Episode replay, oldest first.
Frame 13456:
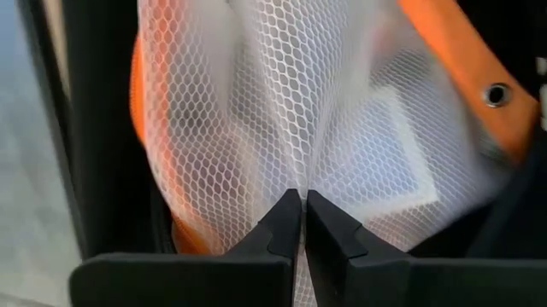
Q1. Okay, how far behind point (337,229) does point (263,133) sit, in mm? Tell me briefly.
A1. 57 mm more distance.

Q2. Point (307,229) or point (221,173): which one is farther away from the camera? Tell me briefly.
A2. It's point (221,173).

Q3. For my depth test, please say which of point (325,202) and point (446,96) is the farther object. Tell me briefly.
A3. I think point (446,96).

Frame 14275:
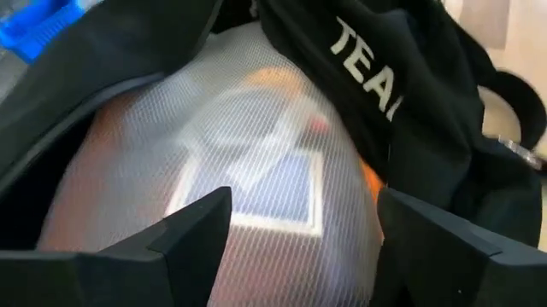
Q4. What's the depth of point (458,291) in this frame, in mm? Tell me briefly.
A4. Point (458,291) sits about 66 mm away.

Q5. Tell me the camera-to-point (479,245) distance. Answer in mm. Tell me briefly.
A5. Roughly 62 mm from the viewpoint.

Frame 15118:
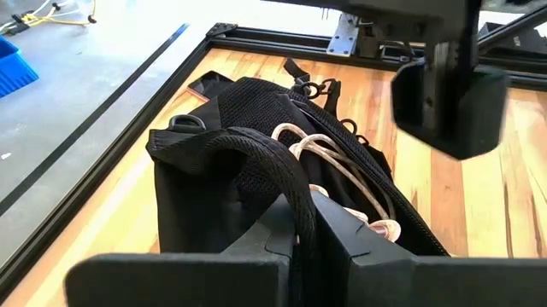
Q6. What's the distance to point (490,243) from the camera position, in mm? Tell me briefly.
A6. It's 357 mm away.

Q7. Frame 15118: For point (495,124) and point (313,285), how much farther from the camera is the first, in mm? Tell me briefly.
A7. It's 70 mm deeper.

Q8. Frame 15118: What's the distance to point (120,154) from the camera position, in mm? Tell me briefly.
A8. I'd say 489 mm.

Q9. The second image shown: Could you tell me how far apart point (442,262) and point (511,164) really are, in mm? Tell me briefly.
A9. Estimated: 148 mm.

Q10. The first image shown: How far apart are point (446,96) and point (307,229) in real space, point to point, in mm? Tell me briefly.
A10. The distance is about 133 mm.

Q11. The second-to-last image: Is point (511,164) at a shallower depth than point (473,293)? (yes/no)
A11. no

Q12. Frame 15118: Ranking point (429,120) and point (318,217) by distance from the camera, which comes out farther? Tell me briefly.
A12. It's point (429,120).

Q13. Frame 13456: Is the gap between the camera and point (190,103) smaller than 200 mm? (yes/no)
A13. yes

